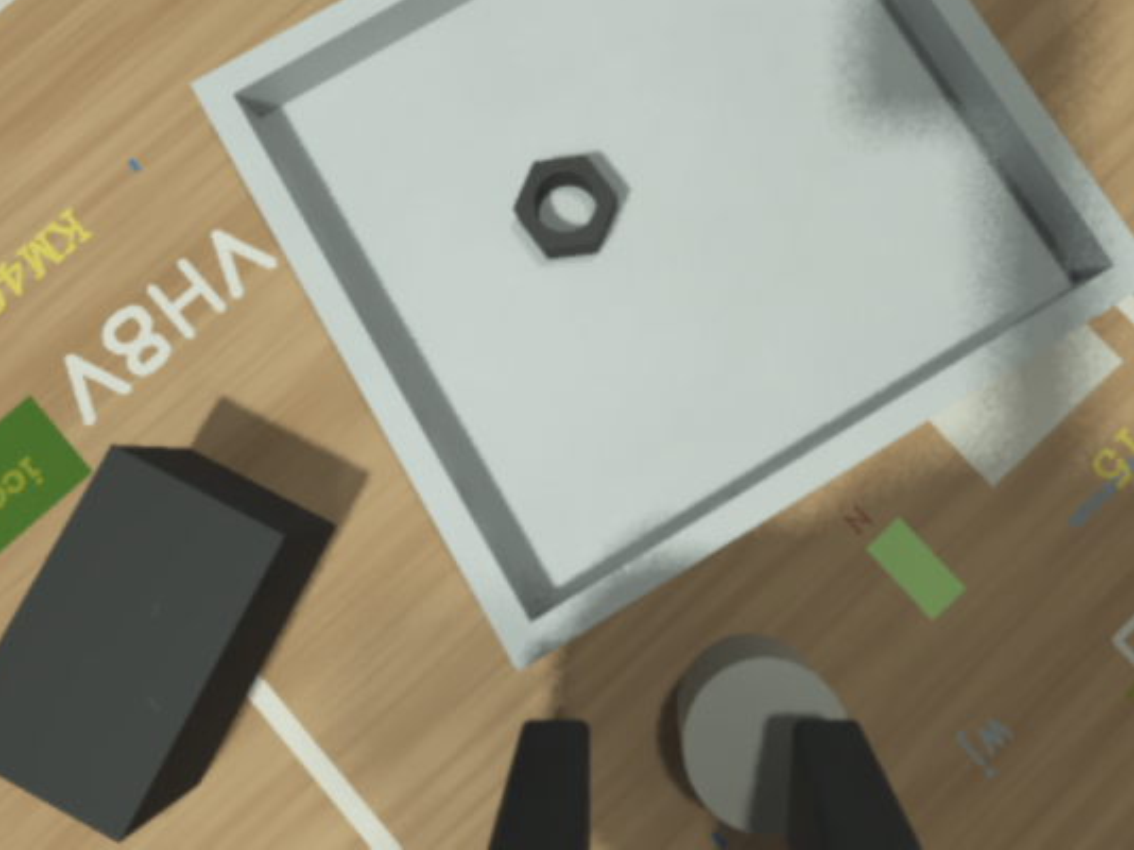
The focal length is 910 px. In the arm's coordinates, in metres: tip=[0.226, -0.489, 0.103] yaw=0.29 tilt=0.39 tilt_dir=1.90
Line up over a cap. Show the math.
Cap: pixel (748, 727)
Spot straight below the gripper: (686, 763)
Gap right in the picture ≈ 0.010 m
Gap up in the picture ≈ 0.005 m
Picture right, in the arm's axes = (cos(yaw), sin(yaw)) = (cos(0.29), sin(0.29)) = (0.958, 0.286)
Picture up, in the arm's axes = (-sin(yaw), cos(yaw)) = (-0.286, 0.958)
Move = gap right × picture right + gap up × picture up = 0.010 × (0.958, 0.286) + 0.005 × (-0.286, 0.958) = (0.008, 0.008) m
Target = tip + move = (0.226, -0.489) + (0.008, 0.008) = (0.234, -0.481) m
Length of the move = √(0.008² + 0.008²) = 0.011 m
Lined up already (within 0.02 m)? 0.011 < 0.02, so yes
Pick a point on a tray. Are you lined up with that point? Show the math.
Tray: pixel (735, 241)
Spot straight below the gripper: (686, 763)
Gap right in the picture ≈ 0.011 m
Gap up in the picture ≈ 0.084 m
Picture right, in the arm's axes = (cos(yaw), sin(yaw)) = (cos(0.29), sin(0.29)) = (0.958, 0.286)
Picture up, in the arm's axes = (-sin(yaw), cos(yaw)) = (-0.286, 0.958)
Move = gap right × picture right + gap up × picture up = 0.011 × (0.958, 0.286) + 0.084 × (-0.286, 0.958) = (-0.013, 0.084) m
Target = tip + move = (0.226, -0.489) + (-0.013, 0.084) = (0.213, -0.405) m
Length of the move = √((-0.013)² + 0.084²) = 0.085 m
Lined up (within 0.02 m)? 0.085 ≥ 0.02, so no
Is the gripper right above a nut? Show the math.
Nut: pixel (565, 177)
Spot straight below the gripper: (686, 763)
Gap right in the picture ≈ -0.020 m
Gap up in the picture ≈ 0.096 m
Picture right, in the arm's axes = (cos(yaw), sin(yaw)) = (cos(0.29), sin(0.29)) = (0.958, 0.286)
Picture up, in the arm's axes = (-sin(yaw), cos(yaw)) = (-0.286, 0.958)
Move = gap right × picture right + gap up × picture up = -0.020 × (0.958, 0.286) + 0.096 × (-0.286, 0.958) = (-0.047, 0.086) m
Target = tip + move = (0.226, -0.489) + (-0.047, 0.086) = (0.179, -0.403) m
Length of the move = √((-0.047)² + 0.086²) = 0.098 m
Lined up (within 0.02 m)? 0.098 ≥ 0.02, so no
